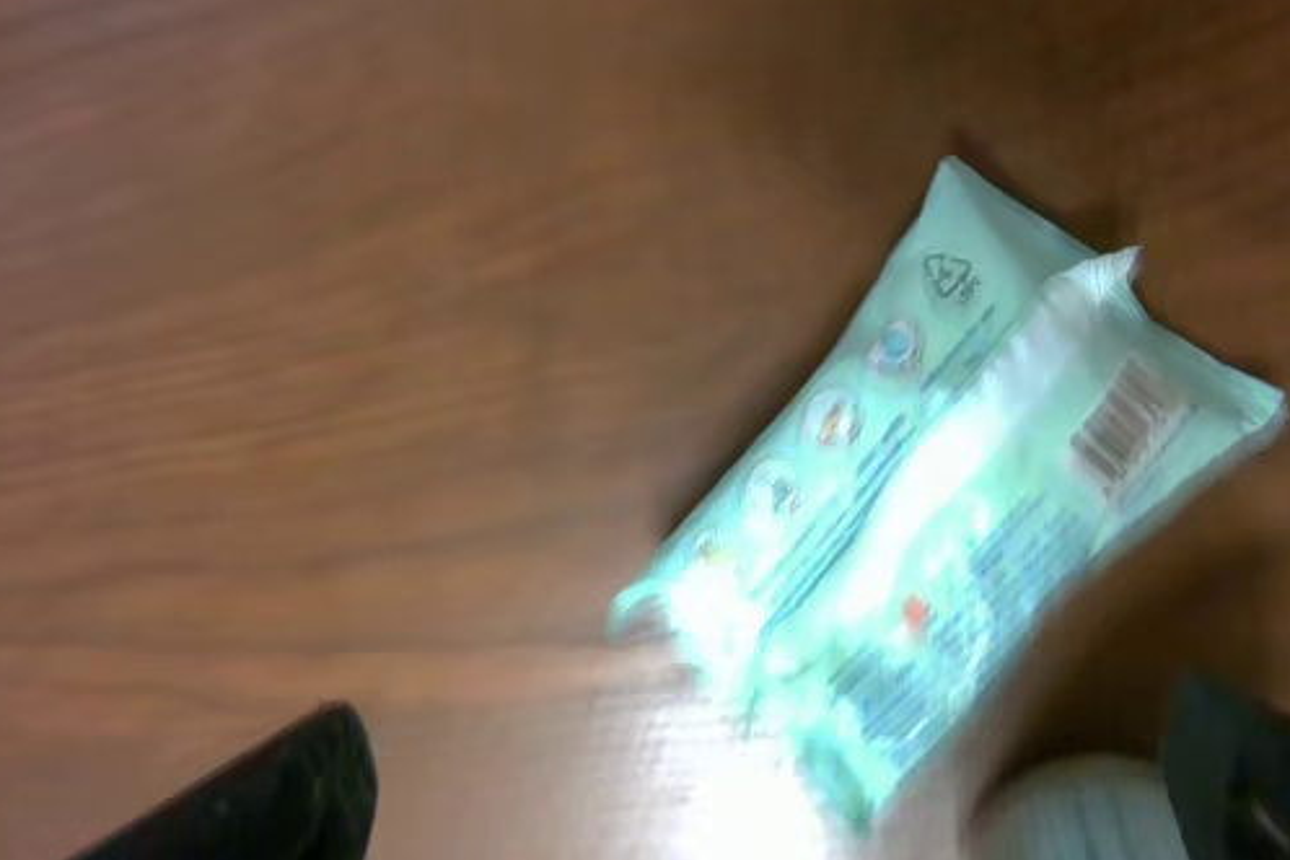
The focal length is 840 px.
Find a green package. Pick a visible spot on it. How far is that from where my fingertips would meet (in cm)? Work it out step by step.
Where the fingertips would meet: pixel (744, 760), depth: about 9.5 cm
Green package: pixel (1008, 420), depth: about 15.7 cm
Ahead = object depth - fingertip depth = 15.7 - 9.5 = 6.2 cm
Right of the fingertips: about 4.9 cm
Down from the fingertips: about -4.1 cm
Total distance = sqrt(ahead^2 + right^2 + down^2) = sqrt(6.2^2 + 4.9^2 + (-4.1)^2) = 8.9 cm
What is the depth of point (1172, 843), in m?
0.162
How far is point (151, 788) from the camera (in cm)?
25.7
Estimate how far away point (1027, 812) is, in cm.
18.8
